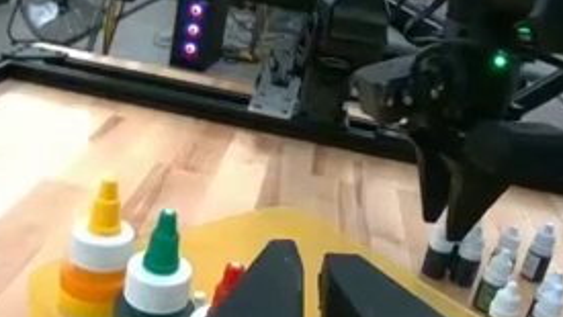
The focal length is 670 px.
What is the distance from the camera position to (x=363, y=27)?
2.301 feet

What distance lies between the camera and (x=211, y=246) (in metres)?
0.399

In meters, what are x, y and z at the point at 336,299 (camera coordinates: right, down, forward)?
(0.007, 0.019, 0.088)

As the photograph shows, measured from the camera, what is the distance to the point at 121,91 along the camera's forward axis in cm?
82.9

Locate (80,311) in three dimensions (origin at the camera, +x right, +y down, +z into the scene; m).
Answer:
(-0.095, 0.073, 0.310)

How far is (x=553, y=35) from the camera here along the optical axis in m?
0.371

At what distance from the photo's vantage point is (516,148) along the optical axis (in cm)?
42.2

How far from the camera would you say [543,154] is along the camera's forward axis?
0.426 meters

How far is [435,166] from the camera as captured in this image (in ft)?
1.548

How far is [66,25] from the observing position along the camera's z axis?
335.9 cm

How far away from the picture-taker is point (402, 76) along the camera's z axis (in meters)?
0.456

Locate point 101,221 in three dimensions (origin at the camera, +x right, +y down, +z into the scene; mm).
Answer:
(-82, 29, 297)
